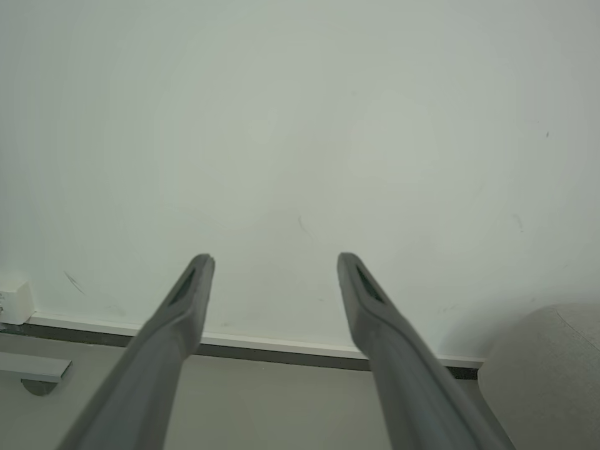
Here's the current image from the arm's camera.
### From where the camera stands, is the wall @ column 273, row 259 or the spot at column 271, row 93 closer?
The spot at column 271, row 93.

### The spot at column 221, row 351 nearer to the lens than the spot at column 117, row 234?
No.

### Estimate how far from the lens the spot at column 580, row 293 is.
0.729 meters.

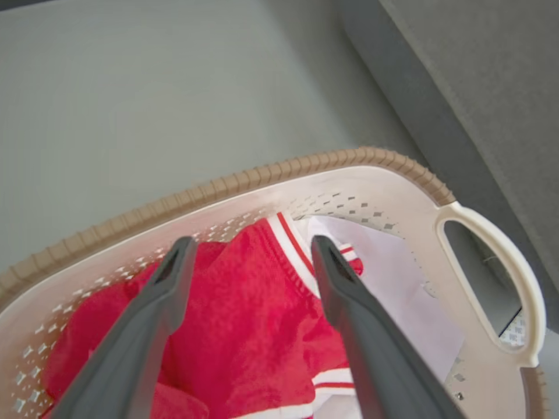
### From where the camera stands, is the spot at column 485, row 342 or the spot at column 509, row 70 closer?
The spot at column 485, row 342.

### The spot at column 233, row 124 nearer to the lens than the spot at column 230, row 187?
No.

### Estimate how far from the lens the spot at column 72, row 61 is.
0.284 meters.

